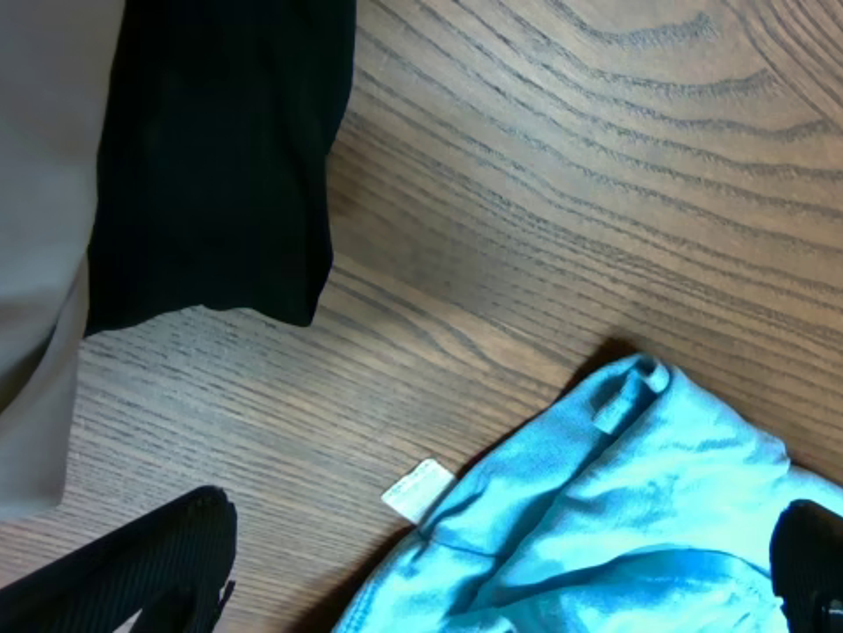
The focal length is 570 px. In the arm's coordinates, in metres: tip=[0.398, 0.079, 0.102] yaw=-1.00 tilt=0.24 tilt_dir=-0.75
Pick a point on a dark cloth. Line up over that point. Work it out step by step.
Dark cloth: pixel (234, 67)
Where the gripper would land: (430, 293)
Gap right in the picture ≈ -0.040 m
Gap up in the picture ≈ 0.069 m
Picture right, in the arm's axes = (cos(yaw), sin(yaw)) = (cos(-1.00), sin(-1.00)) = (0.540, -0.841)
Picture up, in the arm's axes = (-sin(yaw), cos(yaw)) = (0.841, 0.540)
Move = gap right · picture right + gap up · picture up = -0.040 · (0.540, -0.841) + 0.069 · (0.841, 0.540) = (0.036, 0.071) m
Target = tip + move = (0.398, 0.079) + (0.036, 0.071) = (0.434, 0.150) m
Length of the move = √(0.036² + 0.071²) = 0.080 m
Lined up before moving (within 0.02 m)? 0.080 ≥ 0.02, so no
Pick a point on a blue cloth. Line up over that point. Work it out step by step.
Blue cloth: pixel (598, 533)
Where the gripper would land: (430, 293)
Gap right in the picture ≈ 0.056 m
Gap up in the picture ≈ -0.091 m
Picture right, in the arm's axes = (cos(yaw), sin(yaw)) = (cos(-1.00), sin(-1.00)) = (0.540, -0.841)
Picture up, in the arm's axes = (-sin(yaw), cos(yaw)) = (0.841, 0.540)
Move = gap right · picture right + gap up · picture up = 0.056 · (0.540, -0.841) + (-0.091) · (0.841, 0.540) = (-0.046, -0.096) m
Target = tip + move = (0.398, 0.079) + (-0.046, -0.096) = (0.352, -0.017) m
Length of the move = √((-0.046)² + (-0.096)²) = 0.106 m
Lined up before moving (within 0.02 m)? 0.106 ≥ 0.02, so no
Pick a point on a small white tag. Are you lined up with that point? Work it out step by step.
Small white tag: pixel (422, 486)
Where the gripper would land: (430, 293)
Gap right in the picture ≈ -0.006 m
Gap up in the picture ≈ -0.080 m
Picture right, in the arm's axes = (cos(yaw), sin(yaw)) = (cos(-1.00), sin(-1.00)) = (0.540, -0.841)
Picture up, in the arm's axes = (-sin(yaw), cos(yaw)) = (0.841, 0.540)
Move = gap right · picture right + gap up · picture up = -0.006 · (0.540, -0.841) + (-0.080) · (0.841, 0.540) = (-0.071, -0.038) m
Target = tip + move = (0.398, 0.079) + (-0.071, -0.038) = (0.327, 0.041) m
Length of the move = √((-0.071)² + (-0.038)²) = 0.081 m
Lined up (within 0.02 m)? 0.081 ≥ 0.02, so no
